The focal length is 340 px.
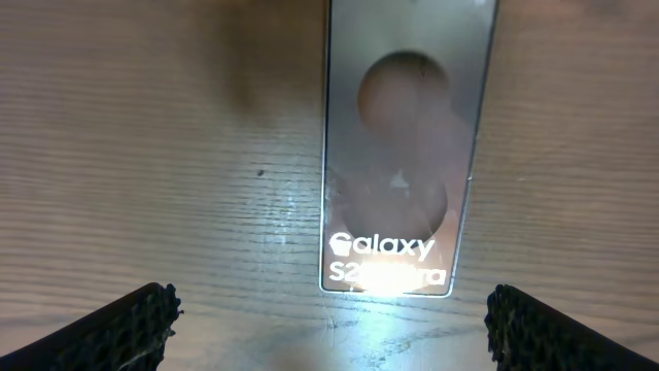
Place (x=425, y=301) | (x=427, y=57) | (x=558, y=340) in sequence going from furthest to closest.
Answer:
(x=425, y=301) → (x=427, y=57) → (x=558, y=340)

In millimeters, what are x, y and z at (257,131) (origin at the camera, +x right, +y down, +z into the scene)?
(-40, -29, 179)

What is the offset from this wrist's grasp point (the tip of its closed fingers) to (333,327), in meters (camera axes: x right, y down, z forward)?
(0.002, 0.058, 0.121)

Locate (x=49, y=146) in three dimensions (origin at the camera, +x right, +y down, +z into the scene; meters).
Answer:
(-0.154, -0.021, 0.181)

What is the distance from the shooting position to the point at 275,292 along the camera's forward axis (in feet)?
0.684

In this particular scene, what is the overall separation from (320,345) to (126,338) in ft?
0.535

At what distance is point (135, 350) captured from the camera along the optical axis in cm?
8.3

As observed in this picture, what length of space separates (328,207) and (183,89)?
3.85 inches

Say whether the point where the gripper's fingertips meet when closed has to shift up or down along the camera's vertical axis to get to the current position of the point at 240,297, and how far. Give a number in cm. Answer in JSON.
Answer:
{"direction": "down", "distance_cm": 3.6}

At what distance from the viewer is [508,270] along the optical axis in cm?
20.5

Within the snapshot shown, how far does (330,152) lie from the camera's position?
0.176m

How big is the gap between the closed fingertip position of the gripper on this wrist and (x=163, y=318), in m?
0.048

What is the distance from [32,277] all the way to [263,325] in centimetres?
14.5

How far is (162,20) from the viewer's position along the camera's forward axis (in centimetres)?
16.2

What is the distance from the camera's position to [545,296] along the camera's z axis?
0.211 meters

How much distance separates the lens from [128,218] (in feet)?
0.634

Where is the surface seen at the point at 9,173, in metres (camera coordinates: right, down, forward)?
(-0.180, -0.007, 0.185)

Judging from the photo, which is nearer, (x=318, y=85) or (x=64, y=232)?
(x=318, y=85)

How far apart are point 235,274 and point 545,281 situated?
193 mm

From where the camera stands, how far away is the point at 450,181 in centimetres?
18.2

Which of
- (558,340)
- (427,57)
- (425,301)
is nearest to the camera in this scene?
(558,340)

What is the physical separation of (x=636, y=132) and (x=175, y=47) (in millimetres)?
248

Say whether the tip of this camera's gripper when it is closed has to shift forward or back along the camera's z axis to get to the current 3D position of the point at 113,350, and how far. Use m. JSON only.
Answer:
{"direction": "back", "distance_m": 0.020}

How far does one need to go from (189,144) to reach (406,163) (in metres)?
0.117

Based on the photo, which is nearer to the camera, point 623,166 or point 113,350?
point 113,350

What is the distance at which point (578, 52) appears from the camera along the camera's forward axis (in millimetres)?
168
